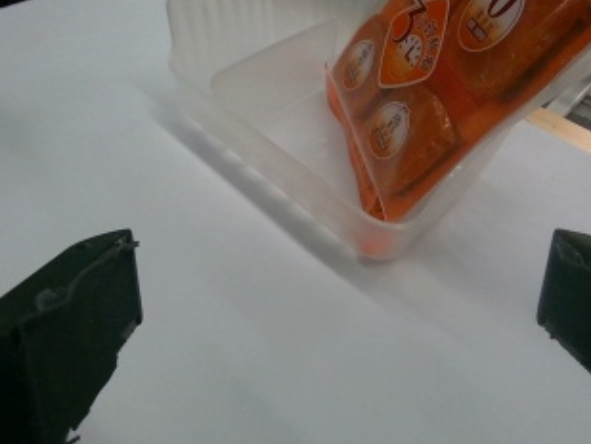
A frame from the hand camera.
What's the distance from my viewpoint to pixel (268, 284)? Report lengths in centimetres. Answer in JSON.
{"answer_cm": 25.7}
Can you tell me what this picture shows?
Two dark gripper fingers are open above a white surface, with a shiny orange package resting in a clear plastic container beyond them.
Estimate the camera's range to the bag @ (431, 96). Report lengths in centimetres. Answer in JSON.
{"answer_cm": 22.9}
what's the gap in depth from pixel (567, 372) to pixel (580, 211)
Report lengths in centimetres. Answer in JSON.
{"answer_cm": 6.9}
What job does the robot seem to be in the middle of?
Picking or placing a packaged item
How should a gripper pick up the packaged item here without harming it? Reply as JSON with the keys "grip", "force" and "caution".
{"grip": "pinch the exposed upper part of the orange package that sticks out of the container", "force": "gentle to moderate", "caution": "avoid crushing the contents or tearing the wrapper, and lift it clear of the container's rim"}
